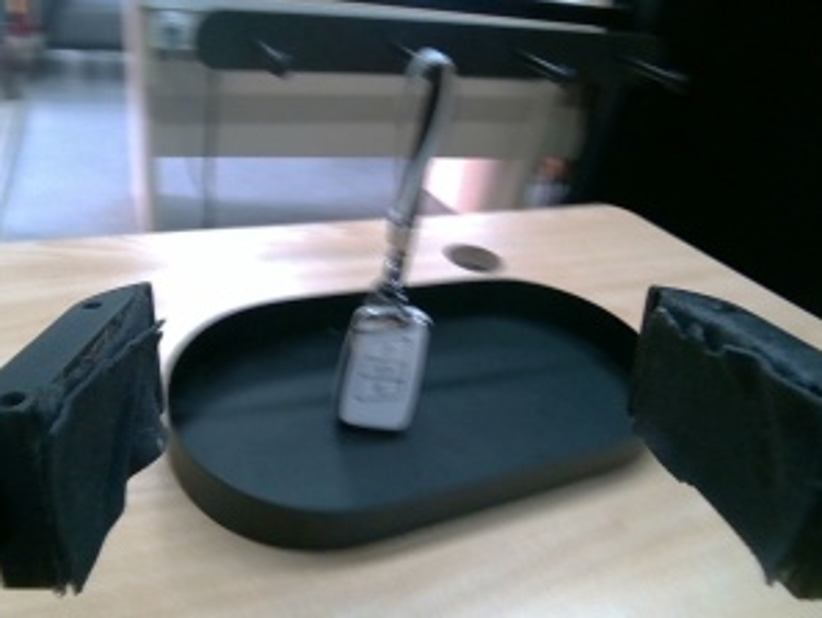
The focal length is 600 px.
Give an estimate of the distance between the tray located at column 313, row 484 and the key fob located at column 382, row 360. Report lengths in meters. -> 0.069
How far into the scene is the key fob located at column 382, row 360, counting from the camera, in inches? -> 11.8
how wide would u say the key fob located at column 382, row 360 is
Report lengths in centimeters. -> 4.1
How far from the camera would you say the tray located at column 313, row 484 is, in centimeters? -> 28.3
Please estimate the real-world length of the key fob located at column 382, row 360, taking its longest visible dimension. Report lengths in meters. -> 0.064
